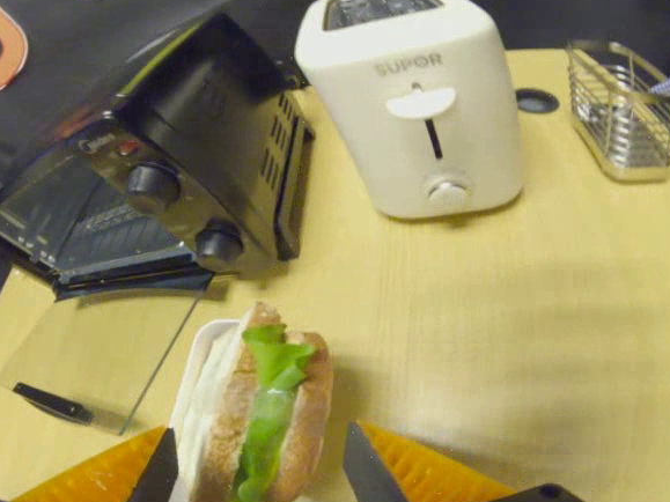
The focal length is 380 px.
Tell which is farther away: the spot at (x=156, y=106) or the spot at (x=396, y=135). The spot at (x=396, y=135).
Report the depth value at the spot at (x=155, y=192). Around 19.6 cm.
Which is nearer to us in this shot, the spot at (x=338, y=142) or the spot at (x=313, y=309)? The spot at (x=313, y=309).
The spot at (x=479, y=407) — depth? Around 18.5 cm.
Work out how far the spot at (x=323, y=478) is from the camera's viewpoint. Around 18.2 cm.
